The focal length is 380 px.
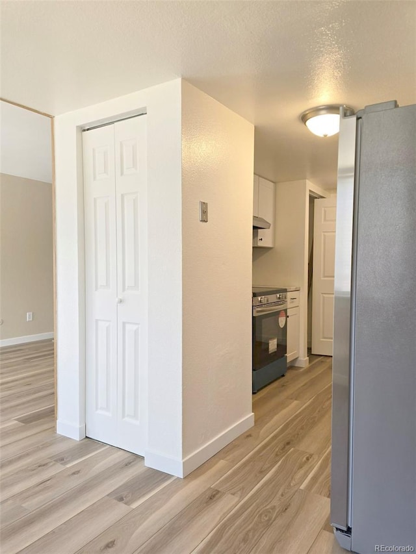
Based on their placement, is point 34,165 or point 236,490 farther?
point 34,165

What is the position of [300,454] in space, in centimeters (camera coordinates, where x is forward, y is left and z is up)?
(236, -58, -111)

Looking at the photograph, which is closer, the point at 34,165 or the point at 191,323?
the point at 191,323

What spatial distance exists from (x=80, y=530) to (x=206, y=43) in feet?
7.33

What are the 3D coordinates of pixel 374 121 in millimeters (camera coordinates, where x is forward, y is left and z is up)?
(1458, -641, 600)

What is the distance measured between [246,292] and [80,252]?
3.88 feet

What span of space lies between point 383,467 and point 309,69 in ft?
6.11

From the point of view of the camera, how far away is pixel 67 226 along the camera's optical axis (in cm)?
257

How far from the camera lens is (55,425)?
276cm

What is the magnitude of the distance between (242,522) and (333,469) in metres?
0.50

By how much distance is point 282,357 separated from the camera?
13.0ft

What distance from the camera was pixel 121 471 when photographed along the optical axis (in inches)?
84.7

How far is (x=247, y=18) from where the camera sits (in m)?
1.51

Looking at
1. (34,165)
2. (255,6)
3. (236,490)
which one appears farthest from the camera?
(34,165)

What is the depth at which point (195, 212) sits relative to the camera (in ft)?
7.06

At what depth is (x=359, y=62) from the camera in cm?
186

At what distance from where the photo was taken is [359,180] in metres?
1.50

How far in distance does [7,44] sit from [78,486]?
220 cm

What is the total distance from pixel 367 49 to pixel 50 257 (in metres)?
5.34

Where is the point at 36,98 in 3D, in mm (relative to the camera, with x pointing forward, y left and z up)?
(2285, 1040, 1081)

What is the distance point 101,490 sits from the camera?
6.45 feet

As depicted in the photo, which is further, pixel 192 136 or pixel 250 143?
pixel 250 143

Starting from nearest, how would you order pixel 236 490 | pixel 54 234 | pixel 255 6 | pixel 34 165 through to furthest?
pixel 255 6, pixel 236 490, pixel 54 234, pixel 34 165
